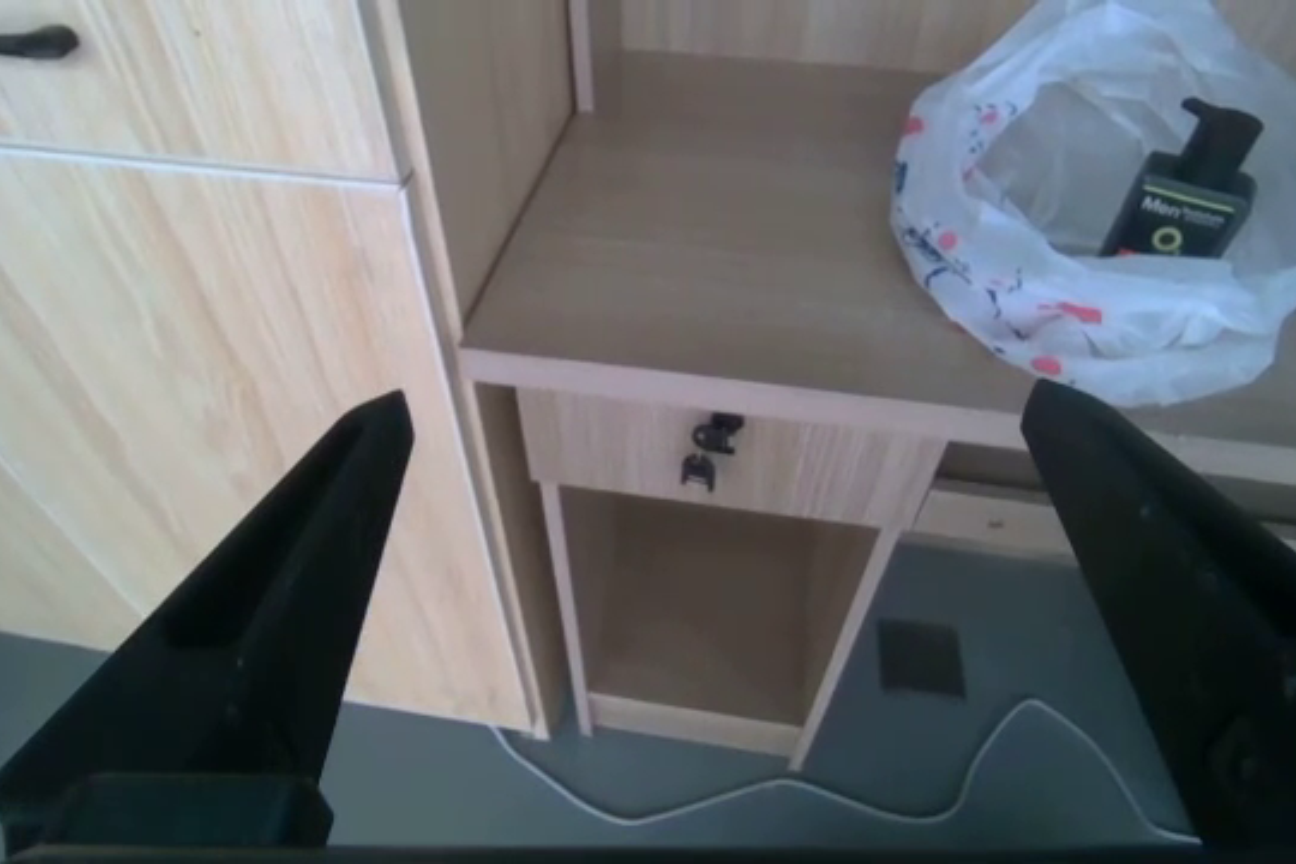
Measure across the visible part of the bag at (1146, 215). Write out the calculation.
True span ≈ 25.7 cm
Edge pixels: (967, 67), (1281, 327)
Apparent span = √((1281 - 967)² + (327 - 67)²) = 408 px
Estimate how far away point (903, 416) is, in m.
0.468
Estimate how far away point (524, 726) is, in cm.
91.4
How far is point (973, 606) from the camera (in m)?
1.106
